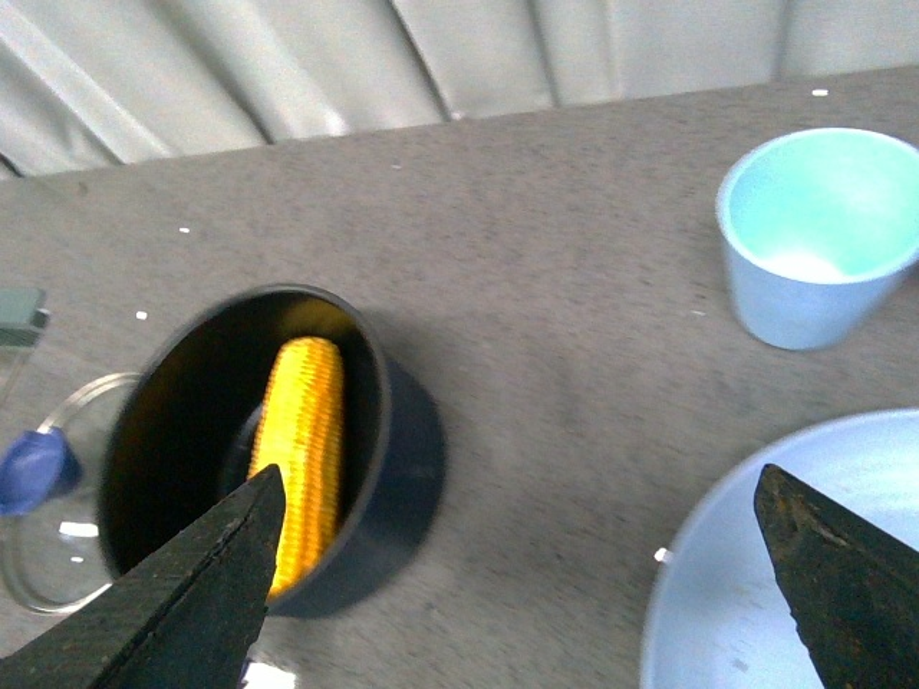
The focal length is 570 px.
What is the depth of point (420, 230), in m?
0.416
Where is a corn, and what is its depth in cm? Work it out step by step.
Location: (297, 438)
Endpoints: (250, 466), (339, 470)
Size in pixels = √((339 − 250)² + (470 − 466)²) = 89 px
Actual size ≈ 4.9 cm
Distance = focal length × actual size / size in pixels = 570 × 4.9 / 89 = 31.4 cm
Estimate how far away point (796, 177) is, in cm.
25.4
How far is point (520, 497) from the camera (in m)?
0.306
